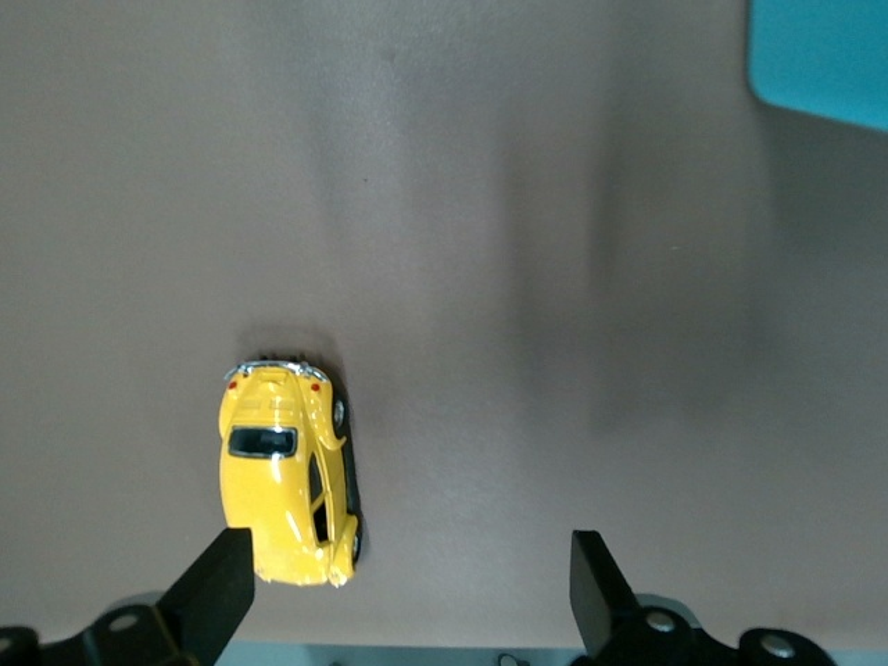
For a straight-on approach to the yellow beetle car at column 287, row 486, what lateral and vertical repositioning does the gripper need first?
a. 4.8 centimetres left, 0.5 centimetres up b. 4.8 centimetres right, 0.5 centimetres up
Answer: a.
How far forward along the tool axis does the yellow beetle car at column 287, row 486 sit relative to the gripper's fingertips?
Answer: 3.3 centimetres
